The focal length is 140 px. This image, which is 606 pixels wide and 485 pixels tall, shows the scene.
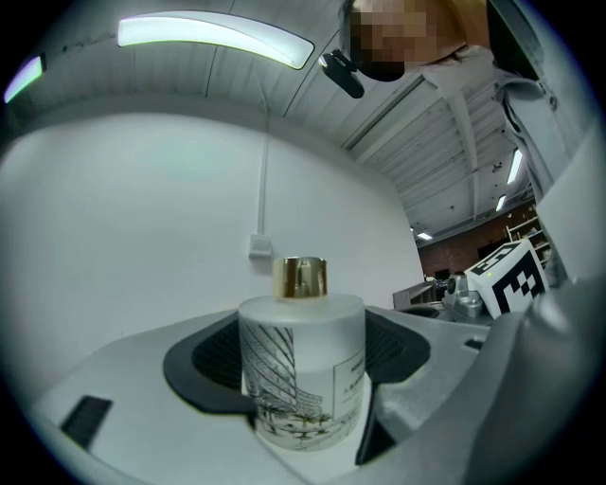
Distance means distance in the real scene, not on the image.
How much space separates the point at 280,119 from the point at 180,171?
96.7 centimetres

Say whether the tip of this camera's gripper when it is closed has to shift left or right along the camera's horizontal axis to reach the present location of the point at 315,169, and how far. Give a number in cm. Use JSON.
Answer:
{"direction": "right", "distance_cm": 7.5}

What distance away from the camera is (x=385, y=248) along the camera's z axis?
1.161 metres

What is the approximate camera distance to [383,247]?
1144 mm

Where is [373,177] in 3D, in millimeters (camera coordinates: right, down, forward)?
(845, -783, 1571)

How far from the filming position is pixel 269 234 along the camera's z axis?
645 mm

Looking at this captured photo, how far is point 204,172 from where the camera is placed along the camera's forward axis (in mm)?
566

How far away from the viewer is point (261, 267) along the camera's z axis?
578 millimetres

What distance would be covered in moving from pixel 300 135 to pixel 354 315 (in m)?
1.372

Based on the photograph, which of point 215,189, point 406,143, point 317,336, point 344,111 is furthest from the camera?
point 406,143

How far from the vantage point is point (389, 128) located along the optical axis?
3.808 feet

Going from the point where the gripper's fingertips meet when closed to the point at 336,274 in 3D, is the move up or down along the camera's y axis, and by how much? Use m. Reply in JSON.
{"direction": "down", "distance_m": 0.129}

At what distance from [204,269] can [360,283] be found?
0.834 meters

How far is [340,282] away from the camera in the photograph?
30.20 inches

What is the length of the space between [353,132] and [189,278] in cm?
180.8

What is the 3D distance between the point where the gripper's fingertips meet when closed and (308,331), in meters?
0.054

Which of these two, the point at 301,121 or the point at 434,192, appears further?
the point at 434,192

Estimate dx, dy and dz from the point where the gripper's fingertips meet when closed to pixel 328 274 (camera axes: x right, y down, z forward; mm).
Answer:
(116, 121, 630)

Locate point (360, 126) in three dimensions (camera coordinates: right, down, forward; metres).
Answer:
(0.576, -1.192, 1.191)

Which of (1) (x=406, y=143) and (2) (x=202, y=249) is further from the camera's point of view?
(1) (x=406, y=143)

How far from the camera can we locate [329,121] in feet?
3.814

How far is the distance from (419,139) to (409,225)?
1139 mm

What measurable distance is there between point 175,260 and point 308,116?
152.4 centimetres

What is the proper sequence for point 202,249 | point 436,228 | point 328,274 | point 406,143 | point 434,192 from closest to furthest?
point 202,249, point 328,274, point 406,143, point 434,192, point 436,228

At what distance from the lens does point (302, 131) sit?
43.74 inches

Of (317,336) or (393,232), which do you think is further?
(393,232)

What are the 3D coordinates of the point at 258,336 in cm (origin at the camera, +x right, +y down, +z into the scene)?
(-2.2, 4.7, 6.1)
